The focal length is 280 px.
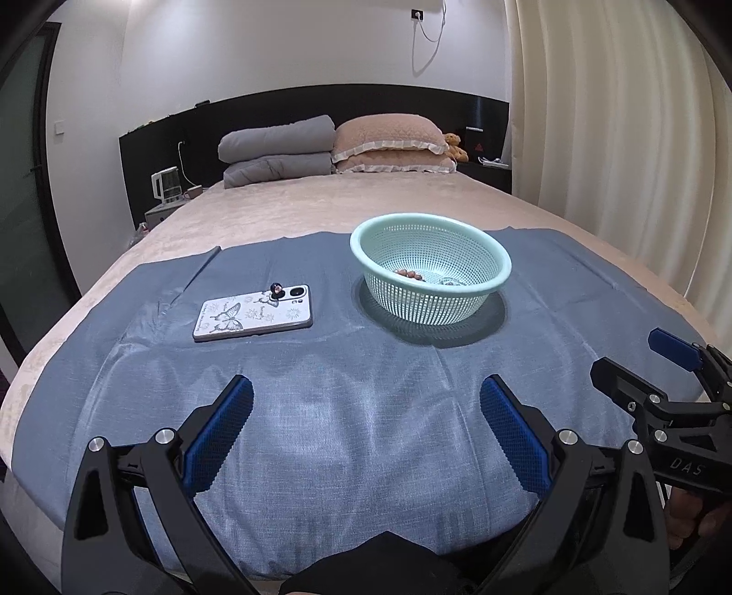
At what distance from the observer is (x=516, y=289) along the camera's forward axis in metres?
0.389

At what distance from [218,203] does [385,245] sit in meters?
0.892

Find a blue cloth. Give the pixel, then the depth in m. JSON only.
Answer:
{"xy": [367, 413], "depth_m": 0.231}

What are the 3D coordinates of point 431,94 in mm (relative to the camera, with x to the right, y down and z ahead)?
(453, -1397, 1542)

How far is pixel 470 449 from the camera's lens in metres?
0.198

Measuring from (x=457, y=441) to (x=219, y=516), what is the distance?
20.6 centimetres

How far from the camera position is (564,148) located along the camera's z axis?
109.6cm

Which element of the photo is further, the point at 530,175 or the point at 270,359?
the point at 530,175

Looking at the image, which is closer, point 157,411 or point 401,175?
point 157,411

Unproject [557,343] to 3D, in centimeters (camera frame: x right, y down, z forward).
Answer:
(23.8, 5.7, 28.9)

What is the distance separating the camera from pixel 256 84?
1.382 meters

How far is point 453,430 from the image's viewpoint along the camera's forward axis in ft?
0.700

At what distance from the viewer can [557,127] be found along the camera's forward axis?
3.537ft

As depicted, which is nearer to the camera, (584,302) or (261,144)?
(584,302)

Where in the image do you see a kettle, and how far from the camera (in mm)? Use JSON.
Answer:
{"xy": [166, 186], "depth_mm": 1372}

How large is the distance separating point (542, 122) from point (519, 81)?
0.333 m

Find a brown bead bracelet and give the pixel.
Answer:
(410, 275)

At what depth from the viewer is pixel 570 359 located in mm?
263

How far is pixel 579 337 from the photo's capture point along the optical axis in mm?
292

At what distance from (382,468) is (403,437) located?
0.033 meters

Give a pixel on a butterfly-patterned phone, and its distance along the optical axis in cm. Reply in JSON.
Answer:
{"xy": [255, 312], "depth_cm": 34.5}

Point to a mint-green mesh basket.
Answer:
[498,267]

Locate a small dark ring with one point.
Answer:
[276, 289]
